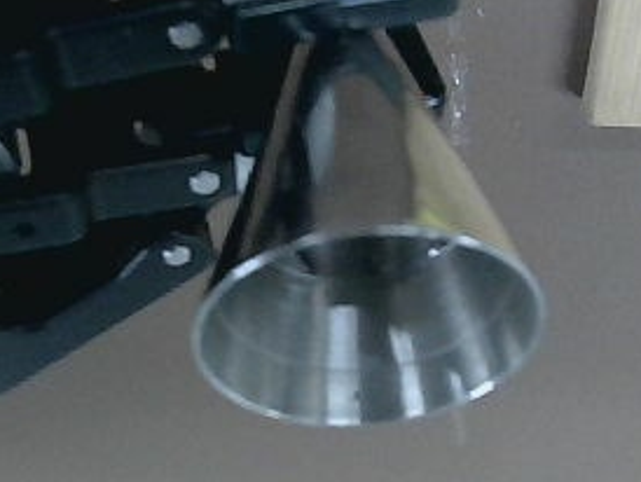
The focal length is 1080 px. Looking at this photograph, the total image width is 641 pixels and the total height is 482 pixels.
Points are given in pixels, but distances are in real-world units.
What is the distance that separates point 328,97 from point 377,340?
0.122 ft

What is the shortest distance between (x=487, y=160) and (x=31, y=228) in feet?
0.785

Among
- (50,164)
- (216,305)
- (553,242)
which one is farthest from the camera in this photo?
(553,242)

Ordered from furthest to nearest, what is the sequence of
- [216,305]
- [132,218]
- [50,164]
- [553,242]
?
[553,242]
[132,218]
[50,164]
[216,305]

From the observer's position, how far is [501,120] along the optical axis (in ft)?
1.241

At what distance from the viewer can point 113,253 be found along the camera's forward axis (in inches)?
7.74

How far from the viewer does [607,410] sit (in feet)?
1.504

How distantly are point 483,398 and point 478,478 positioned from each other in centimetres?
5.1

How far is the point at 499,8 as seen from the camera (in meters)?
0.354

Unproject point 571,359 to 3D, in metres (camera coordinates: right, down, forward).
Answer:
(0.104, 0.049, 0.442)

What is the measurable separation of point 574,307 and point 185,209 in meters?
0.267

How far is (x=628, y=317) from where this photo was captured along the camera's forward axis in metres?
0.426

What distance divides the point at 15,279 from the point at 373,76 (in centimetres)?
8.3

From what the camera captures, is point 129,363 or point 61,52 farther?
point 129,363

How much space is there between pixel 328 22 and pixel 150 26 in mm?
28

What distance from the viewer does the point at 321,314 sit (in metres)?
0.165

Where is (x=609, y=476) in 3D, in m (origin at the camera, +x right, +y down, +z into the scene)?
(0.132, 0.107, 0.483)

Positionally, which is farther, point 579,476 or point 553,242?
point 579,476

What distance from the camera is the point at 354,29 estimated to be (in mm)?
169

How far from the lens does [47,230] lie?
0.175 m

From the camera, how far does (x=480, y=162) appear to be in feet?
1.279

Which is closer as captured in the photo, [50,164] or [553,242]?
[50,164]

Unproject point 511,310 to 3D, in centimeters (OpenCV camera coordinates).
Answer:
(2.7, 1.0, 15.0)
